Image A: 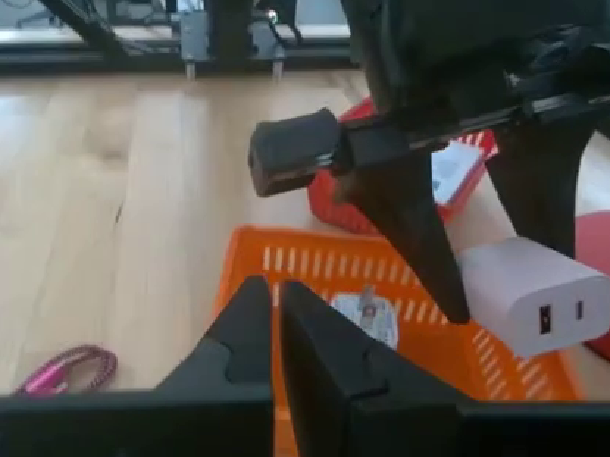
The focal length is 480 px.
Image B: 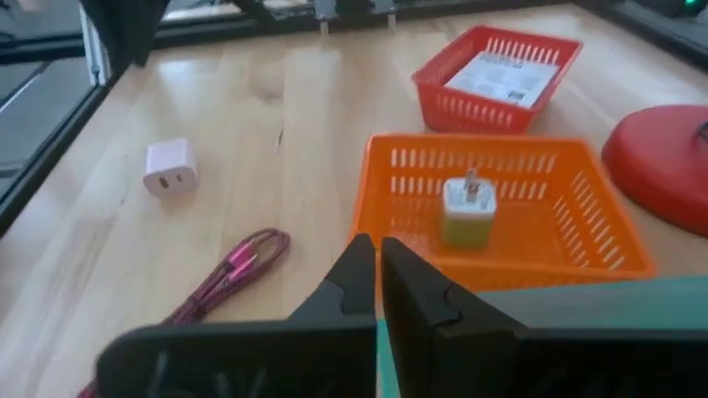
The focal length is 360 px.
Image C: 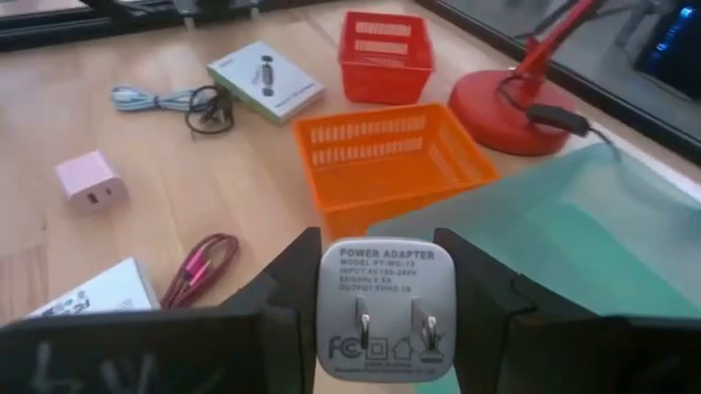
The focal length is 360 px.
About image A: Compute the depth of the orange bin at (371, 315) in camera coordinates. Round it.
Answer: 24 cm
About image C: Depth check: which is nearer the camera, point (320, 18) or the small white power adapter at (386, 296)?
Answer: The small white power adapter at (386, 296)
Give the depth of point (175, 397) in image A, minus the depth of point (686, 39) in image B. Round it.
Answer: -40 cm
